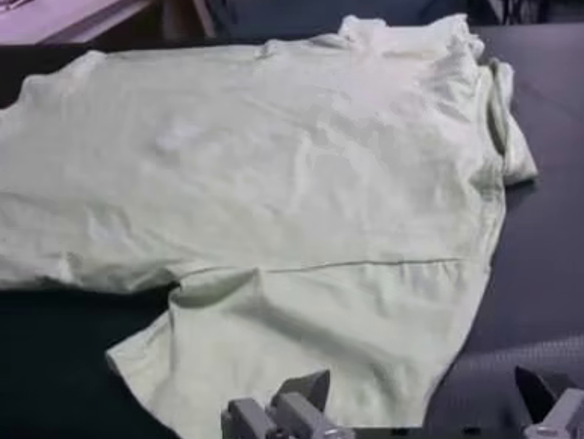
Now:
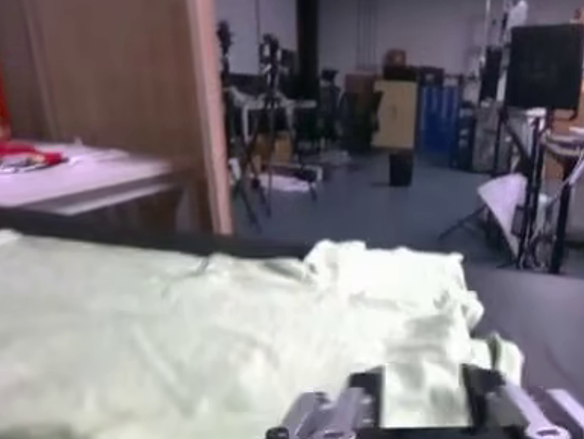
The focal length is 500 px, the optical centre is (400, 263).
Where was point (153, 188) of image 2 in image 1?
[139, 5]
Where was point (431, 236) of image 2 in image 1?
[412, 11]
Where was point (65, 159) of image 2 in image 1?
out of view
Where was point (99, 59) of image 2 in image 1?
out of view
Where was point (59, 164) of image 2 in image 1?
out of view
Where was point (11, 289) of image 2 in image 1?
[113, 105]
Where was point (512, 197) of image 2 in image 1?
out of view
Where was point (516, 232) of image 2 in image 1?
out of view
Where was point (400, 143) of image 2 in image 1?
out of view
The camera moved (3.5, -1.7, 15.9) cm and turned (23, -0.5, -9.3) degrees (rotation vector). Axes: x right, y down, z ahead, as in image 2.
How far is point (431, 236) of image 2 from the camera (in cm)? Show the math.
In image 1: (412, 11)
Lens distortion: small
Without the rotation = (412, 11) rotated by (-23, 0.5, 9.3) degrees = (436, 234)
Shift in x = 436 - 431 = 5 px, too small to triangulate
Estimated depth ≈ 347.2 cm
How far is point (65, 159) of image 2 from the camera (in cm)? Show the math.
In image 1: out of view, so can't triangulate
Estimated depth ≈ 100.2 cm
